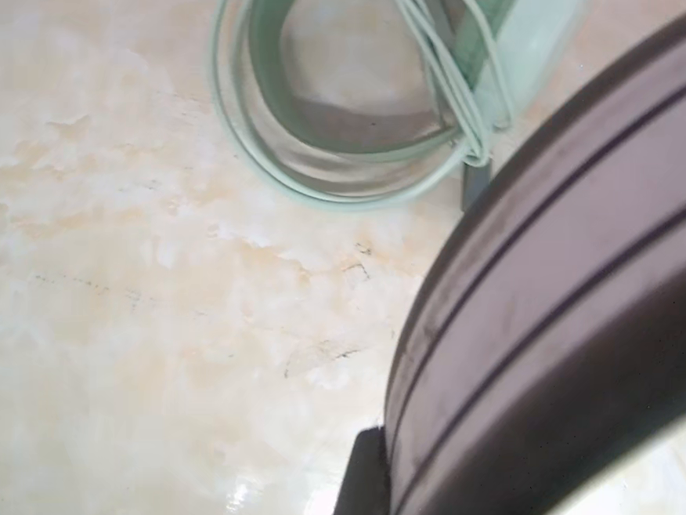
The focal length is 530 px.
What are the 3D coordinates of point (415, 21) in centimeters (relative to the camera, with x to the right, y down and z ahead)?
(3.8, -11.5, 25.7)

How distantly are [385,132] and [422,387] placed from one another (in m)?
0.269

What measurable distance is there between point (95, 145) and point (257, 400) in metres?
0.181

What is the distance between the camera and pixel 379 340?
32.9cm

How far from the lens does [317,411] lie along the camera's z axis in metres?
0.333

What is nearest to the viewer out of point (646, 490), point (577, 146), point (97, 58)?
point (577, 146)

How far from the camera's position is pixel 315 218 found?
332 millimetres

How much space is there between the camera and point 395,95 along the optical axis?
32.6 centimetres

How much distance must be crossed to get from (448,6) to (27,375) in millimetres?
317

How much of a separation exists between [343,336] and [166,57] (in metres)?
0.203

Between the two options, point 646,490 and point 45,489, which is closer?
point 646,490

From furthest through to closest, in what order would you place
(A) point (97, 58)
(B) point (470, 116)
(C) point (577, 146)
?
(A) point (97, 58) > (B) point (470, 116) > (C) point (577, 146)

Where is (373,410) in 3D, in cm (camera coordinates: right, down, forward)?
(2.0, 8.1, 33.0)

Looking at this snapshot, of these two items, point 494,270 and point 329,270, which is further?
point 329,270

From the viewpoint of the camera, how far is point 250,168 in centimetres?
33.6

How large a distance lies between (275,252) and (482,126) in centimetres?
14.9

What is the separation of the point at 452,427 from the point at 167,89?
32.7 centimetres

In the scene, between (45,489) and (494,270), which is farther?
(45,489)

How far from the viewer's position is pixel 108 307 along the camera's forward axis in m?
0.346

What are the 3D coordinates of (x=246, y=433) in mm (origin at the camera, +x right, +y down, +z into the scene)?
(-54, 93, 338)

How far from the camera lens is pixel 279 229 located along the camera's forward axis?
1.099ft

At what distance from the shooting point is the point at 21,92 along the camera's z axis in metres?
0.352

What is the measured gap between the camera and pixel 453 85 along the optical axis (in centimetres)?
25.1
